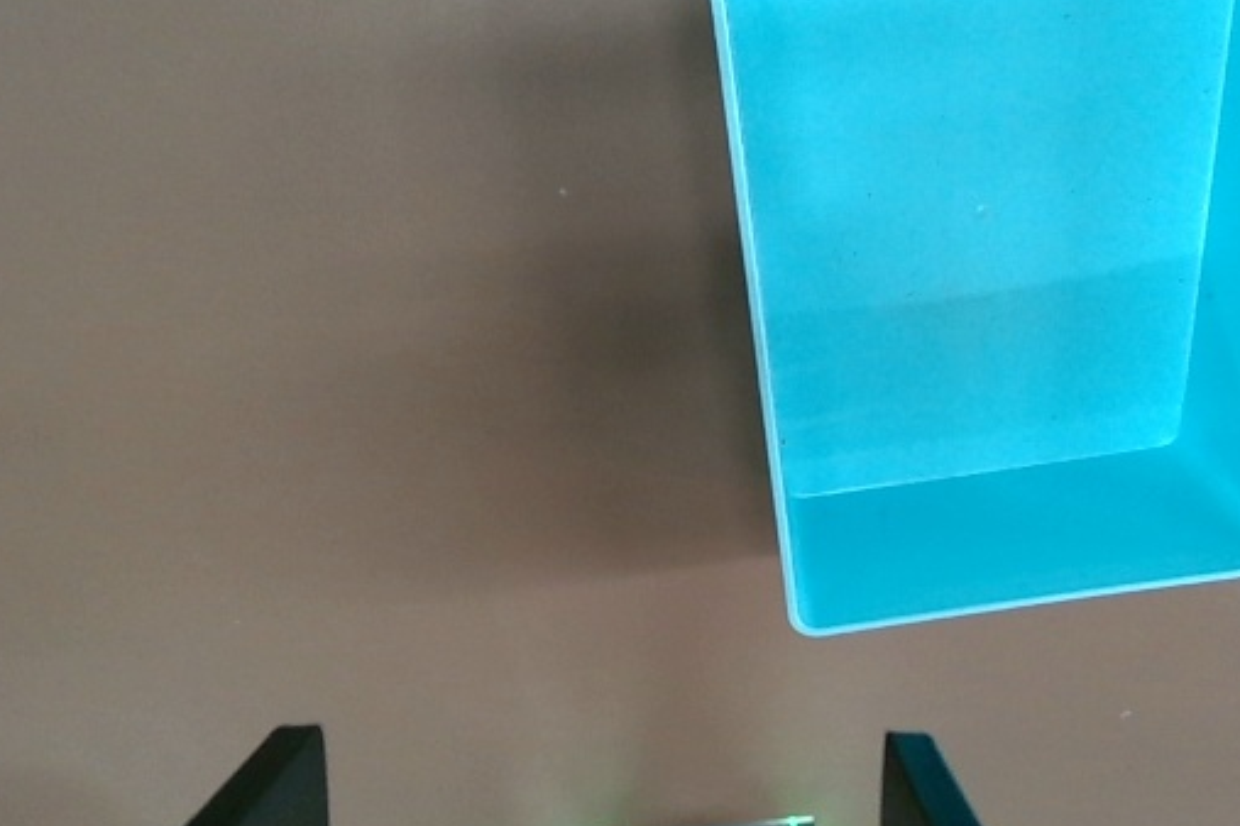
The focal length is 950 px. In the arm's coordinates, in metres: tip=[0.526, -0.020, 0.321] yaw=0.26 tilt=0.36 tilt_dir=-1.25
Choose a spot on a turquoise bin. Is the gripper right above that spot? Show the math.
Turquoise bin: at (1070, 79)
Where the gripper would land: (630, 230)
Gap right in the picture ≈ 0.198 m
Gap up in the picture ≈ 0.068 m
Picture right, in the arm's axes = (cos(yaw), sin(yaw)) = (cos(0.26), sin(0.26)) = (0.966, 0.257)
Picture up, in the arm's axes = (-sin(yaw), cos(yaw)) = (-0.257, 0.966)
Move = gap right · picture right + gap up · picture up = 0.198 · (0.966, 0.257) + 0.068 · (-0.257, 0.966) = (0.174, 0.117) m
Target = tip + move = (0.526, -0.020) + (0.174, 0.117) = (0.700, 0.097) m
Distance to move = √(0.174² + 0.117²) = 0.210 m
Lined up (within 0.02 m)? 0.210 ≥ 0.02, so no
